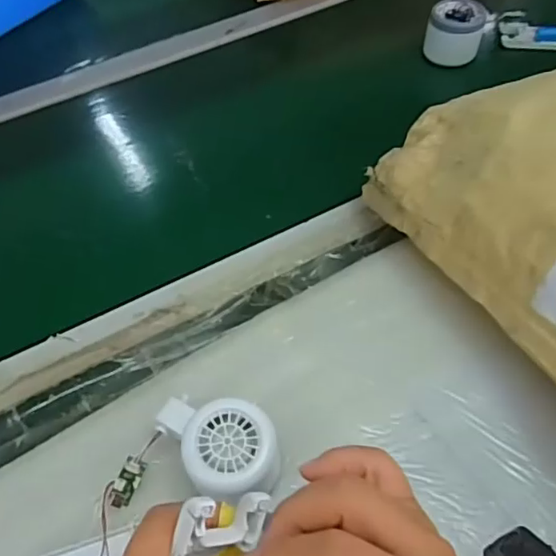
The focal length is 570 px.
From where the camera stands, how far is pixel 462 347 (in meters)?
0.429

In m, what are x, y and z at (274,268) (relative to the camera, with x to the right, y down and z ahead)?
(-0.003, -0.008, 0.488)

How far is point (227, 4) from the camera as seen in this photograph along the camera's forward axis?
2.716ft

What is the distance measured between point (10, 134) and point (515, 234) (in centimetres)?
51.2

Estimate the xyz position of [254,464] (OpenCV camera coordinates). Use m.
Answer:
(-0.015, 0.109, 0.338)

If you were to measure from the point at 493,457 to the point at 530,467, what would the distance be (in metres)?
0.022

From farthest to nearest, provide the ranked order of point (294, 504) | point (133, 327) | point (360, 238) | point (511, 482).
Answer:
point (360, 238) > point (133, 327) > point (511, 482) > point (294, 504)

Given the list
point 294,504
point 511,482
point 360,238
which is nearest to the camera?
point 294,504

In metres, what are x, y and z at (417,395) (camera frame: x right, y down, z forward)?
(0.096, 0.082, 0.412)

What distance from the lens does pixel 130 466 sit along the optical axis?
0.370 metres

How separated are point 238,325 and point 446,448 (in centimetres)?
16.8

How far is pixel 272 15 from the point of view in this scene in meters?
0.720

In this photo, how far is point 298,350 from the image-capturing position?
1.388 feet

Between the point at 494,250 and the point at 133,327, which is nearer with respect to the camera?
the point at 494,250

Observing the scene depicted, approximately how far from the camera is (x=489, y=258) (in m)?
0.401

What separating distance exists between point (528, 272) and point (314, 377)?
6.16 inches

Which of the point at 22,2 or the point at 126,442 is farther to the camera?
the point at 22,2

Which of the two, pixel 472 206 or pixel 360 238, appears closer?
pixel 472 206

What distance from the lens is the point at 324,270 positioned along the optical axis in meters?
0.481

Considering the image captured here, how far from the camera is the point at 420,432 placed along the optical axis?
15.74 inches

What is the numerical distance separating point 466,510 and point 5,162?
1.695 ft

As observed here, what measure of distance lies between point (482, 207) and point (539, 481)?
0.178 m

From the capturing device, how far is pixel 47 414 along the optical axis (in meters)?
0.407
